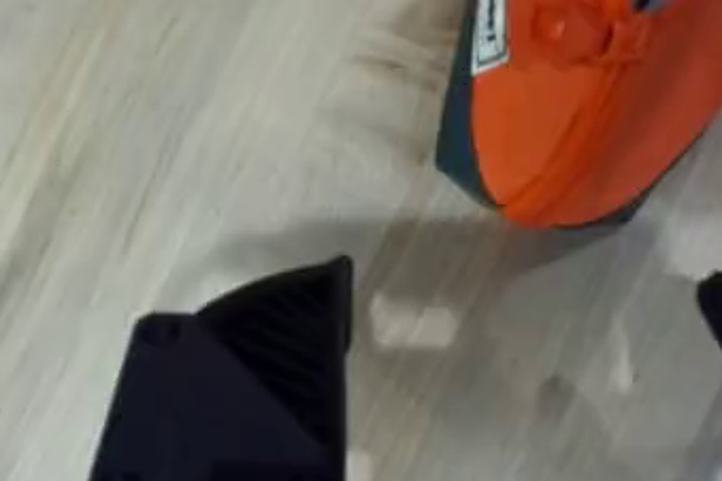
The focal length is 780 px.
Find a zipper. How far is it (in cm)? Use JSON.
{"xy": [603, 28], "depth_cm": 21.0}
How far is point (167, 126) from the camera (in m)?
0.318
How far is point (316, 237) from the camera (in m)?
0.307
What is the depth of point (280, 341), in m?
0.162
